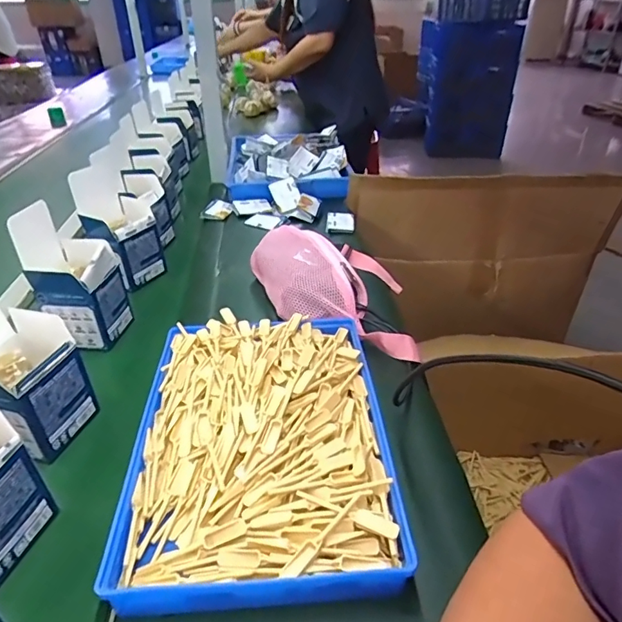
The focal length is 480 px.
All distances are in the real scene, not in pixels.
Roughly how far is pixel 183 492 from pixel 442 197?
0.779 m

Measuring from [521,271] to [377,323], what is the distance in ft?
2.194

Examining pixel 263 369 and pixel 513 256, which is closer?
pixel 263 369

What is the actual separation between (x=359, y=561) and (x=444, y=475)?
13.1 cm

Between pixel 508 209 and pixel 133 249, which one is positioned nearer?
pixel 133 249

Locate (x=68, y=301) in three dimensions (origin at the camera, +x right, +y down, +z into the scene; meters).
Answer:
(-0.306, -0.012, 0.602)

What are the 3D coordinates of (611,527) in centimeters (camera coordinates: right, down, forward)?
(17.0, 12.3, 27.5)

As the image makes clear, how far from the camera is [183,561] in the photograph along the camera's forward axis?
1.250 feet

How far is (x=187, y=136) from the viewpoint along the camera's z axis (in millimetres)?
1272

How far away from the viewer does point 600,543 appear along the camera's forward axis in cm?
27.9

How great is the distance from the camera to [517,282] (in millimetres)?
1160

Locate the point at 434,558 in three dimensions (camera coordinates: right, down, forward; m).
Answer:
(0.102, 0.205, 0.402)

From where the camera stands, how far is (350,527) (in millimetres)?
390

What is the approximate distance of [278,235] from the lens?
2.458 ft

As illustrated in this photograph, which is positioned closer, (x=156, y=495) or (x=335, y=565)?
(x=335, y=565)

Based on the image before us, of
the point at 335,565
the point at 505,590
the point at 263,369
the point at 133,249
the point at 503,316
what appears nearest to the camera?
the point at 505,590

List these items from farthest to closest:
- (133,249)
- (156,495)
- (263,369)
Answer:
1. (133,249)
2. (263,369)
3. (156,495)

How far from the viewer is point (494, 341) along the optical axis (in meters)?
1.010

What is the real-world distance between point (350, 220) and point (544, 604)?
2.355 feet

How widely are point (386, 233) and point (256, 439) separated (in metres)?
0.688

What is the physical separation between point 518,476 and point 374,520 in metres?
0.719

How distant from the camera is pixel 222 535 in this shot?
393 millimetres

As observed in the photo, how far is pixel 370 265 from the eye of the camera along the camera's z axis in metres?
0.793
